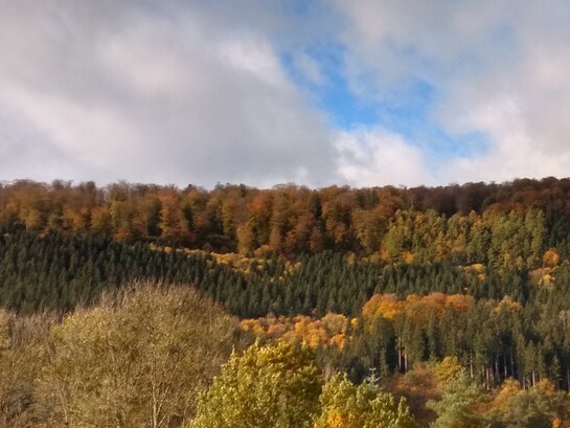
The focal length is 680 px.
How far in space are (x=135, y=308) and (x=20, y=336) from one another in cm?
1574

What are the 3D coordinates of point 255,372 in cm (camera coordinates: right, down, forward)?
(-146, 890, 3813)

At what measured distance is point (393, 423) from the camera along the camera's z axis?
3635 centimetres

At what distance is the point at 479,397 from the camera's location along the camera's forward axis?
68.8 metres

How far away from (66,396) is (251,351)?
16.6 m

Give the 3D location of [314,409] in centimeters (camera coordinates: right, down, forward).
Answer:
(175, 1117, 3811)

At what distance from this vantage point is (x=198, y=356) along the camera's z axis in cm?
4575

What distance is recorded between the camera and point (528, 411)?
72852 mm

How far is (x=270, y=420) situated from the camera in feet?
120

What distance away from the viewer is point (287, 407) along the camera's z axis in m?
37.3

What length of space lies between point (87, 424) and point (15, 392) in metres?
12.4

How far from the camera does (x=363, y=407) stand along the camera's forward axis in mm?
37515

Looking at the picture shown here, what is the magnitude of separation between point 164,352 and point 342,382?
1183cm

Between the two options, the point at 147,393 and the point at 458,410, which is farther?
the point at 458,410

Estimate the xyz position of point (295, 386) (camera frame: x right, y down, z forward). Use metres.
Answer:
(0.71, 9.89, 38.45)

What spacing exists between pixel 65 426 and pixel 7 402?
16.0 feet

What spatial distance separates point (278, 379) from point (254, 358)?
219 centimetres

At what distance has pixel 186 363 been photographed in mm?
44634

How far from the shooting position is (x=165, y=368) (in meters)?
43.7
